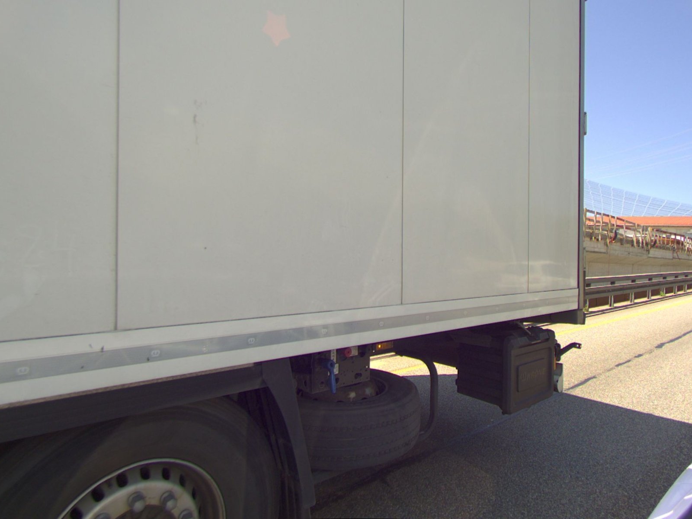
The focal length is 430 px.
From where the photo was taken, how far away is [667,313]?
37.7ft

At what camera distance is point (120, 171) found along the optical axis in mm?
1231

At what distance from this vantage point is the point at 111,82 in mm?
1287

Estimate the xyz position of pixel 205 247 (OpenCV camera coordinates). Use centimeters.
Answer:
(-48, -4, 148)

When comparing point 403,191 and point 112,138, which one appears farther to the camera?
point 403,191

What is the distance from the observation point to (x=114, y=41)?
1165 mm

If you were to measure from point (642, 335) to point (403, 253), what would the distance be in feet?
28.2

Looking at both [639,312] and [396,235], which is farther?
[639,312]

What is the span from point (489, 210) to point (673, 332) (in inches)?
336

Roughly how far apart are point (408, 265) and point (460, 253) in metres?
0.34

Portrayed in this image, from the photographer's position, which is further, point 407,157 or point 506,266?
point 506,266

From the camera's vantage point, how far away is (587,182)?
10.8 ft

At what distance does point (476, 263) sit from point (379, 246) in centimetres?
98

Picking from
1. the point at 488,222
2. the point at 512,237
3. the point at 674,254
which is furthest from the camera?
the point at 674,254

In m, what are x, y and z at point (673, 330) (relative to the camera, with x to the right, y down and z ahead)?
(6.86, 1.43, 8.79)

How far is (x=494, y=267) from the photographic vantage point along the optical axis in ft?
8.41

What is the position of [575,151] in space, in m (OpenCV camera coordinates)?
(1.75, -0.79, 3.21)

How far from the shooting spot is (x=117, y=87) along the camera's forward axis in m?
1.19

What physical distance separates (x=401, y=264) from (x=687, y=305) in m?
15.5

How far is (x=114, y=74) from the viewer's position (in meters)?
1.18

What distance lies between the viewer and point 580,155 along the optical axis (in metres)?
3.28

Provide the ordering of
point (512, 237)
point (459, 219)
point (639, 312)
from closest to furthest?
point (459, 219)
point (512, 237)
point (639, 312)

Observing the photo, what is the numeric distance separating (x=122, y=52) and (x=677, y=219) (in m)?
93.6
